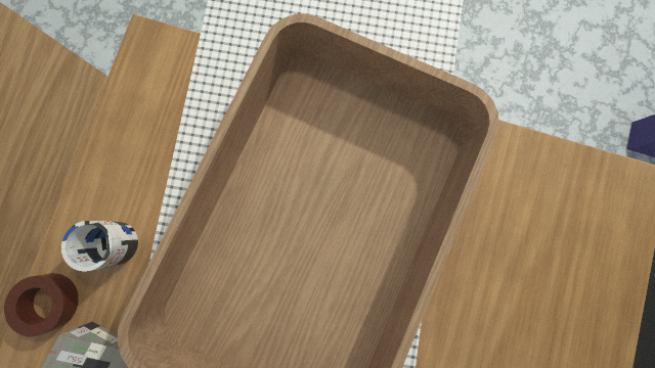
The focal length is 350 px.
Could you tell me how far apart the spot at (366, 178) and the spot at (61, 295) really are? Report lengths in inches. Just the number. 11.7
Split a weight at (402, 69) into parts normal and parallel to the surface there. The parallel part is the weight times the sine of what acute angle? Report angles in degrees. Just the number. 89
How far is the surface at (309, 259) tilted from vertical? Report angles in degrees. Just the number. 90
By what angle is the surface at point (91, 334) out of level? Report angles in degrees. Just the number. 90
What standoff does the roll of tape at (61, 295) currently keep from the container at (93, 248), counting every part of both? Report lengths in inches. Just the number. 1.3
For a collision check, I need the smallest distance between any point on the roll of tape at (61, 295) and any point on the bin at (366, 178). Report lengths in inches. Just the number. 3.0
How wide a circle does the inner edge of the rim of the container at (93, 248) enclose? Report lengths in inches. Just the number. 1.4
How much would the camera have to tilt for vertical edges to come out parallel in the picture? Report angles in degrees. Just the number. 83
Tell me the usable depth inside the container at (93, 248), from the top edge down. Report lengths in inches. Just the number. 1.6
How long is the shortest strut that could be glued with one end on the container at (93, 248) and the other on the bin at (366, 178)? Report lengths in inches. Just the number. 1.7
